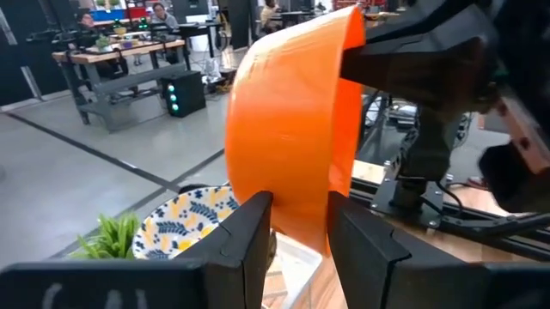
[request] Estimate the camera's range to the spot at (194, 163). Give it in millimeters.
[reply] Its depth is about 2327 mm.
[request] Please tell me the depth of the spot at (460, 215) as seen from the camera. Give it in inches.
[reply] Depth: 20.9 in.
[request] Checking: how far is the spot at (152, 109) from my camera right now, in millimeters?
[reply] Estimated at 3319 mm.
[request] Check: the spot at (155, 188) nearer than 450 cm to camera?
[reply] Yes.
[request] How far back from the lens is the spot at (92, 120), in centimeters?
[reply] The depth is 324.9 cm.
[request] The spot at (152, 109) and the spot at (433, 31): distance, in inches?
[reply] That's roughly 140.7 in.
